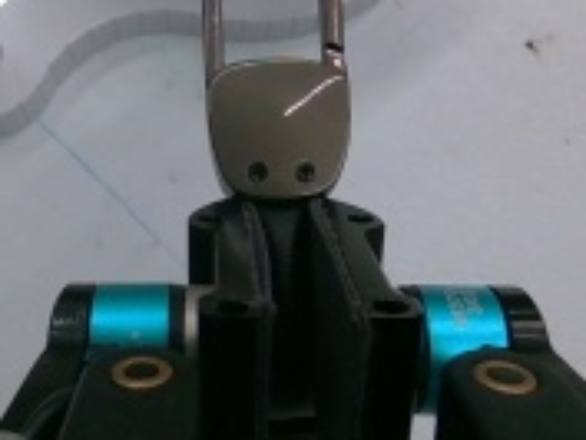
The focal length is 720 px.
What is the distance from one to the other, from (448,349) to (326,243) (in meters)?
0.02

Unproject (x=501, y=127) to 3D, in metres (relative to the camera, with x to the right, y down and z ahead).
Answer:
(0.083, -0.037, 0.301)

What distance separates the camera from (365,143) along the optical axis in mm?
289

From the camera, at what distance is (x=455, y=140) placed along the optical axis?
0.30m

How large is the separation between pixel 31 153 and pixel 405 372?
219mm

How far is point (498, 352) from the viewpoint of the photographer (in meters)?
0.08

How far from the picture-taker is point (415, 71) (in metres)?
0.30

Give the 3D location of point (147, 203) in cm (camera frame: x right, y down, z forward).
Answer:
(-5.6, -0.6, 26.9)

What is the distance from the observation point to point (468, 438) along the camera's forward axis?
0.233ft

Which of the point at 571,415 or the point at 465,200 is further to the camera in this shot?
the point at 465,200

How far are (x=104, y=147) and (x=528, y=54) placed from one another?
179 millimetres

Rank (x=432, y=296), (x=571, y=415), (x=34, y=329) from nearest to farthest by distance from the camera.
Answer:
(x=571, y=415) < (x=432, y=296) < (x=34, y=329)

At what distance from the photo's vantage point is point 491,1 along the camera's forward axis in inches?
12.51

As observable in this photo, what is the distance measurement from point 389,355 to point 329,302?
0.01m

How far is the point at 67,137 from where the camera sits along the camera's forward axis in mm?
271

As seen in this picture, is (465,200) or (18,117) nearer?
(18,117)

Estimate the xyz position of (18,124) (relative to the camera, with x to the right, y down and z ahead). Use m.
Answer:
(-0.105, -0.037, 0.265)

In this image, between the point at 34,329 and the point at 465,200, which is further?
the point at 465,200

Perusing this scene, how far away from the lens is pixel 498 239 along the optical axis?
0.29m

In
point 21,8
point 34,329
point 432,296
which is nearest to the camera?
point 432,296

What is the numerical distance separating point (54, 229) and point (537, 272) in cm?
18.3

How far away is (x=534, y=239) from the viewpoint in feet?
0.95
